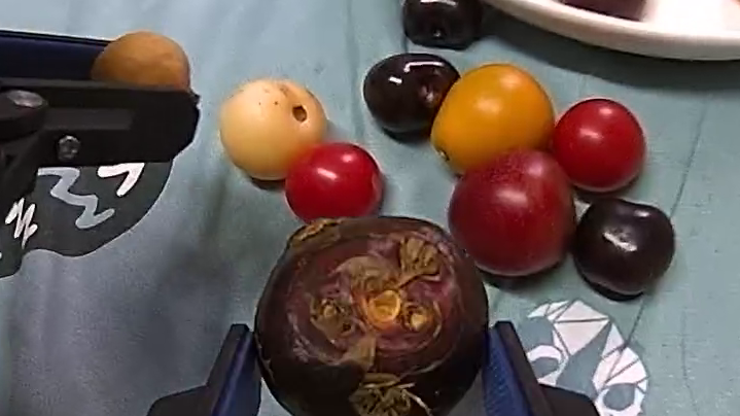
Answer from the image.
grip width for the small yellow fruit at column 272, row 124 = 3.7 cm
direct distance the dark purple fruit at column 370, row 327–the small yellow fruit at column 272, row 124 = 12.4 cm
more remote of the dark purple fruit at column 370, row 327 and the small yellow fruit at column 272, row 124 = the small yellow fruit
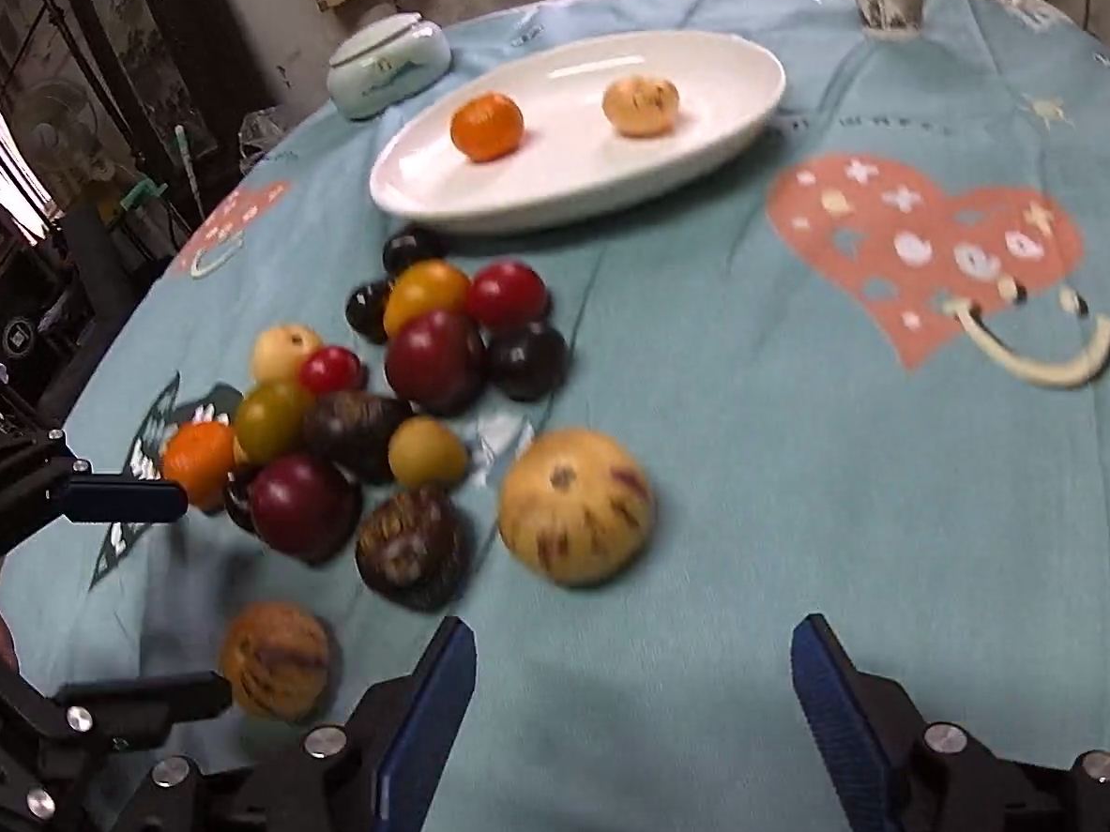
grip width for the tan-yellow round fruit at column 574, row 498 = 4.4 cm
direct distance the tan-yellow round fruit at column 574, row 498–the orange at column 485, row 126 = 26.9 cm
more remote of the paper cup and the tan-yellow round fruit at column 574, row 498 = the paper cup
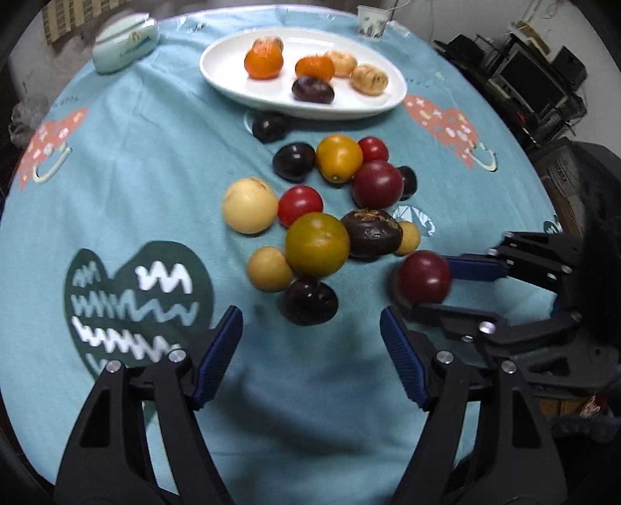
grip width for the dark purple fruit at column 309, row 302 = 3.3 cm
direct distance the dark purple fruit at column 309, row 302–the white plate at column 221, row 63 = 29.1 cm
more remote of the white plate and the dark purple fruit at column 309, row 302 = the white plate
